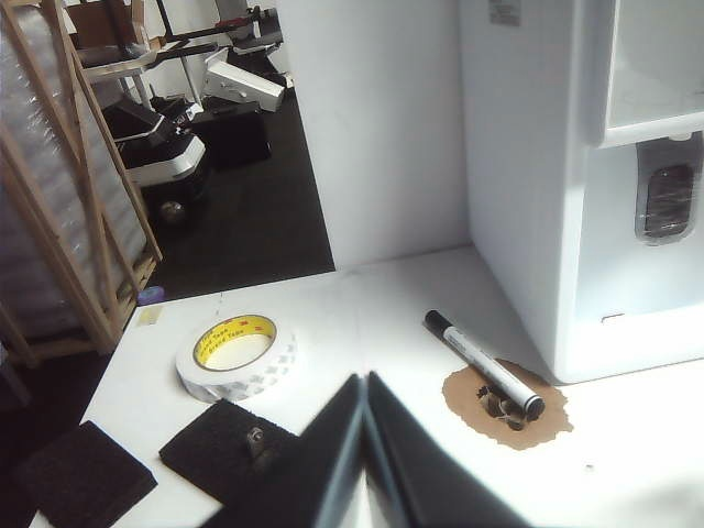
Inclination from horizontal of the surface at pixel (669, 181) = 80°
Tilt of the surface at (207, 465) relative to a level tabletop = 3°
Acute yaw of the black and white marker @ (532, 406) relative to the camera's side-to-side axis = 61°
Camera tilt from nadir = 56°
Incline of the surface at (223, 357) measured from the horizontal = 3°
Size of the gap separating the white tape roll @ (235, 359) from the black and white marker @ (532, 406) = 133 mm
